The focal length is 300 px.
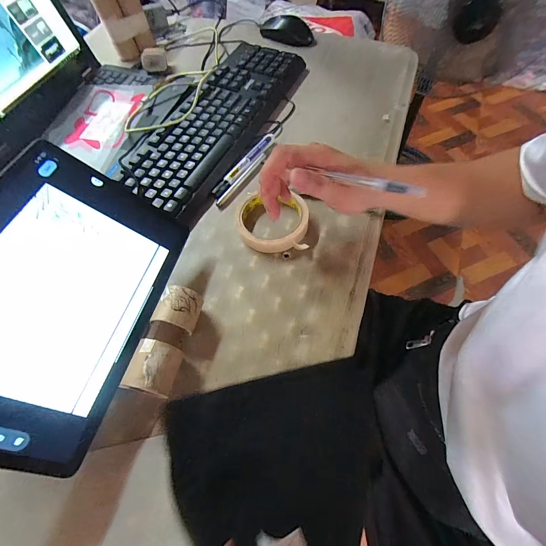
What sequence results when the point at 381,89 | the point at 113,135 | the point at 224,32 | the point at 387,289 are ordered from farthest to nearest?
1. the point at 387,289
2. the point at 224,32
3. the point at 381,89
4. the point at 113,135

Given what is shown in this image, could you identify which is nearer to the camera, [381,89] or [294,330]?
[294,330]

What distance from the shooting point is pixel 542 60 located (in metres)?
1.523

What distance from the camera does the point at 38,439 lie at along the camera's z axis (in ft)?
0.730

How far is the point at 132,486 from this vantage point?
252 mm

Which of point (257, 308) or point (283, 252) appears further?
point (283, 252)

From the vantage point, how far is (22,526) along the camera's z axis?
24.3 cm

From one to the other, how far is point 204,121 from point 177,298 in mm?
309

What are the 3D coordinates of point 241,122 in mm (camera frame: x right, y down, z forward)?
(-50, -233, 461)

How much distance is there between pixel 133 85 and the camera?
0.537 meters

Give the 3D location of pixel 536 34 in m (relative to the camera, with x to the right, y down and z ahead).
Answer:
(1.295, -1.173, 1.470)

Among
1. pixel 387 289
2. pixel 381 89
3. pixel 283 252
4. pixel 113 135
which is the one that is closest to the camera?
pixel 283 252

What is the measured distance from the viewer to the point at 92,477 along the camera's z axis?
0.841ft

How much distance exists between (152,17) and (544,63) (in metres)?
1.953

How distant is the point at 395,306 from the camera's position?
518 mm

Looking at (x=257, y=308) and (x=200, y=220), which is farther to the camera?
(x=200, y=220)

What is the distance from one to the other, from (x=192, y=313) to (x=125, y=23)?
23.51 inches

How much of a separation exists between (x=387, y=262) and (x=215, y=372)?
1.009 metres

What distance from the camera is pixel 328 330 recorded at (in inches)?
12.38

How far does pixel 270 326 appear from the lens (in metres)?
0.321

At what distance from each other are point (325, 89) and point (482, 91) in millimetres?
1583

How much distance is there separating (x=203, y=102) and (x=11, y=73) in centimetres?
30.1

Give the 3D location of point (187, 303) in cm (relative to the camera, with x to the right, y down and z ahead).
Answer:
(-8.6, 3.1, 30.1)
